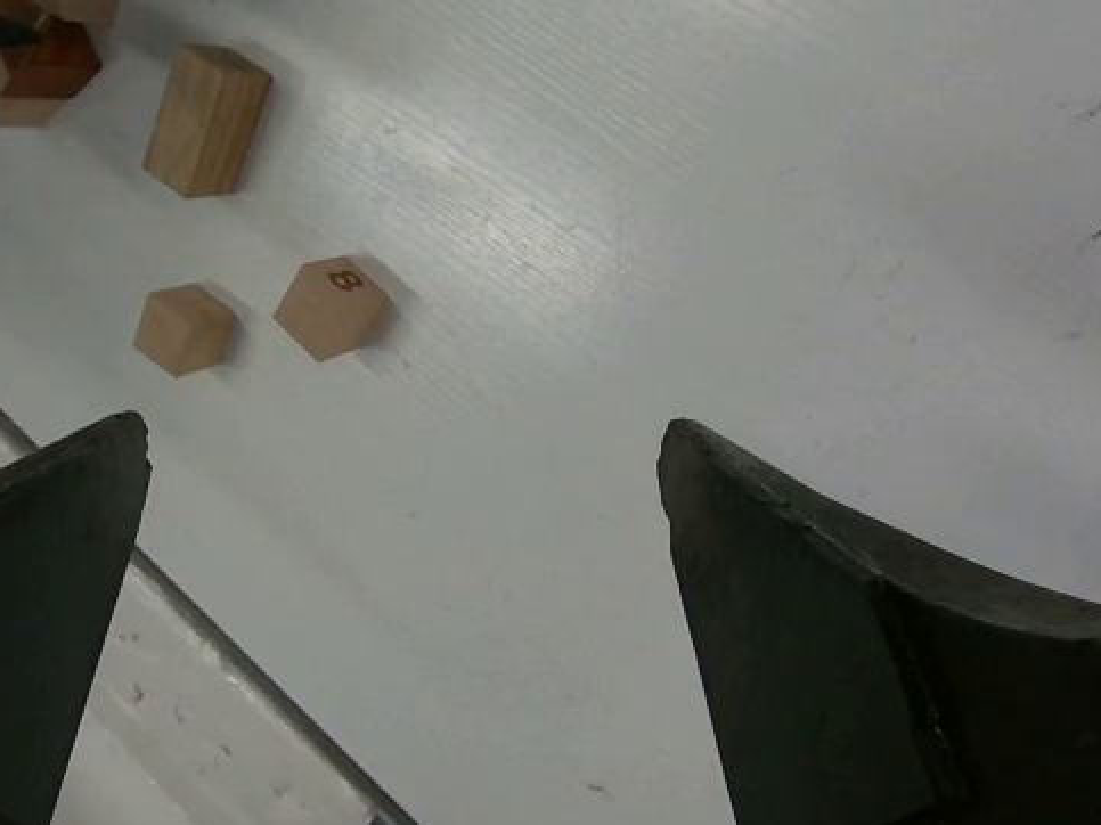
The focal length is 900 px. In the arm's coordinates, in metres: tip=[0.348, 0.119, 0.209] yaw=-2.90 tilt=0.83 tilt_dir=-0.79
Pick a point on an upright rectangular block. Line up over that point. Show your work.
Upright rectangular block: at (206, 121)
Going straight down, the gripper lands at: (694, 282)
Offset right in the picture ≈ -0.196 m
Offset up in the picture ≈ 0.058 m
Picture right, in the arm's axes = (cos(yaw), sin(yaw)) = (cos(-2.90), sin(-2.90)) = (-0.971, -0.239)
Picture up, in the arm's axes = (-sin(yaw), cos(yaw)) = (0.239, -0.971)
Move = offset right * picture right + offset up * picture up = -0.196 * (-0.971, -0.239) + 0.058 * (0.239, -0.971) = (0.204, -0.009) m
Target = tip + move = (0.348, 0.119) + (0.204, -0.009) = (0.552, 0.110) m
Length of the move = sqrt(0.204^2 + (-0.009)^2) = 0.204 m
Already lined up (within 0.02 m)? 0.204 >= 0.02, so no
